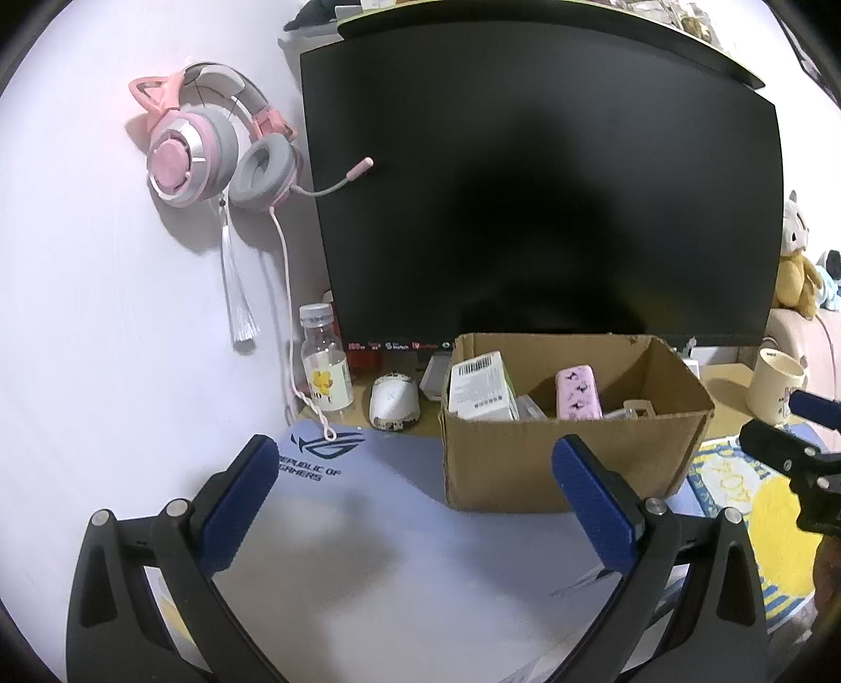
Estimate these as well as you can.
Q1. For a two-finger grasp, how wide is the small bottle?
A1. 5.4 cm

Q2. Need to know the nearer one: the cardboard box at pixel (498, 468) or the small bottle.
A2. The cardboard box

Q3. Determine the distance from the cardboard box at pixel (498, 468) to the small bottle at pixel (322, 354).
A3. 24.7 cm

